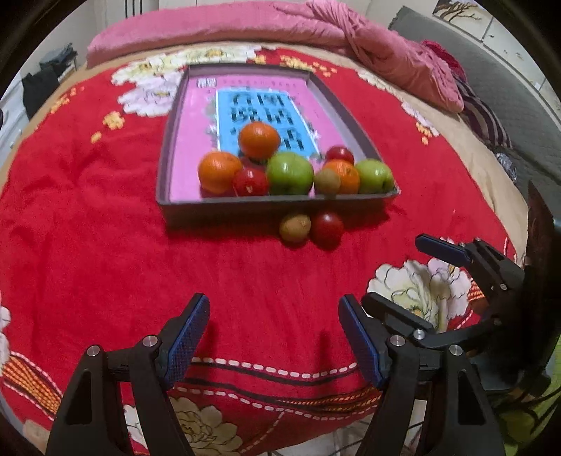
Checking the point at column 294, row 385 against the point at column 436, row 317, the farther from the camera turns out to be the point at column 436, row 317.
Looking at the point at column 377, row 106 and the point at column 378, row 166, the camera sits closer to the point at column 378, row 166.
From the camera's viewpoint, the farther of the point at column 257, row 96 and the point at column 425, row 288 is the point at column 257, row 96.
The camera sees the point at column 243, row 381 at a depth of 5 inches.
The point at column 257, row 96 lies at a distance from the point at column 243, row 381 of about 14 inches.
The distance from the point at column 436, row 317 to the point at column 378, row 166 is 7 inches.
